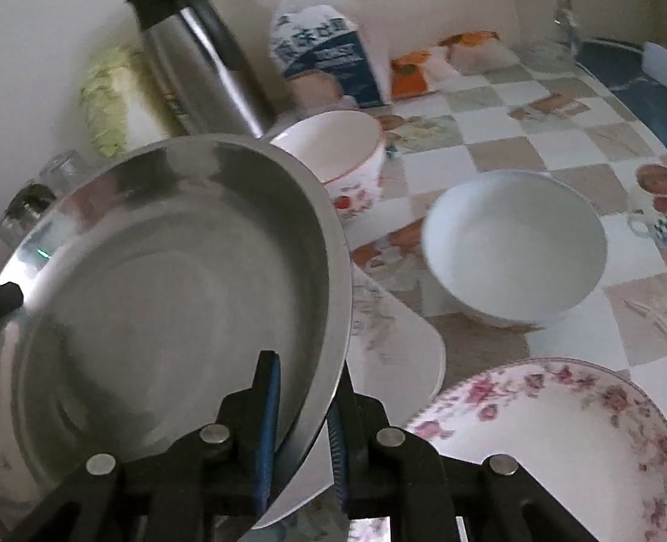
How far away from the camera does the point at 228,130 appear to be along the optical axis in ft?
1.539

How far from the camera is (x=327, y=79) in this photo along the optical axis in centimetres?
41.4

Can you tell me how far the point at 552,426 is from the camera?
0.550 feet

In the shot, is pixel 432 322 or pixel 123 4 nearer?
pixel 432 322

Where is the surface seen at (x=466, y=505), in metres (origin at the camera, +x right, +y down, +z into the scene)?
(0.030, 0.051, 0.065)

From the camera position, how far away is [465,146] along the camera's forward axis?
34.0cm

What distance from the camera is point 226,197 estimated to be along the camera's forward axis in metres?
0.193

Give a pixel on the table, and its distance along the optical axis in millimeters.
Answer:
(562, 130), 311 millimeters

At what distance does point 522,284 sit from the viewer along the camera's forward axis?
8.45 inches

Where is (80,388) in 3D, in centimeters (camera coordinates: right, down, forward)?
(-13.4, 6.4, 15.8)

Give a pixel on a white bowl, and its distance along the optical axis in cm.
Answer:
[514,252], 22.5 cm

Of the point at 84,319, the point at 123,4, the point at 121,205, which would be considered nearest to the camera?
the point at 84,319

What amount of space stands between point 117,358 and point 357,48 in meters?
0.393

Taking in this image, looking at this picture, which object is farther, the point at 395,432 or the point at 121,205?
the point at 121,205

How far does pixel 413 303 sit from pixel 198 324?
0.150m

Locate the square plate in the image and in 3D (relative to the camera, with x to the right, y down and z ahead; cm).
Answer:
(400, 355), at (3.9, 4.9, 21.2)

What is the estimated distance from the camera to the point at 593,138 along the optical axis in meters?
0.291

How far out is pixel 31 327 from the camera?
177 millimetres

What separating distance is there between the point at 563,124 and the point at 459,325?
0.261 m

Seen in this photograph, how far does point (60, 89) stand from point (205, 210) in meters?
0.634
